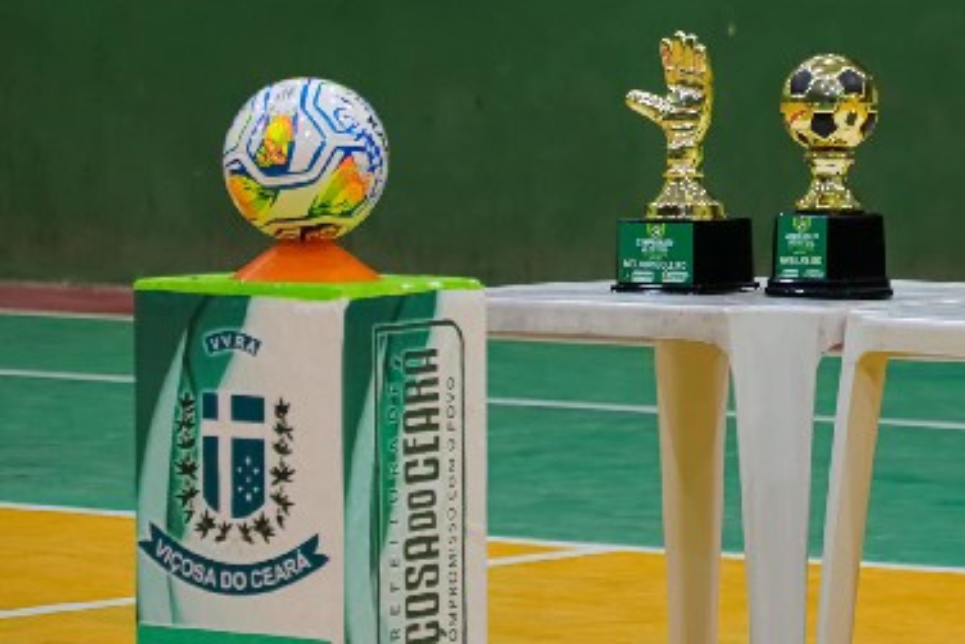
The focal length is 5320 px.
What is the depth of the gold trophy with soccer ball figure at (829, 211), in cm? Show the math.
Endpoints: (841, 55), (827, 298)
Actual size ≈ 38.4 cm
Apparent size = sqrt((841 - 827)^2 + (298 - 55)^2) = 243 px
Distance from the camera = focal length * actual size / apparent size = 5320 * 38.4 / 243 = 840.7 cm
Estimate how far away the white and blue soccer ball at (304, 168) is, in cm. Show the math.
Endpoints: (220, 158), (389, 158)
Actual size ≈ 21.0 cm
Apparent size = 389 - 220 = 169 px
Distance from the camera = focal length * actual size / apparent size = 5320 * 21.0 / 169 = 661.1 cm
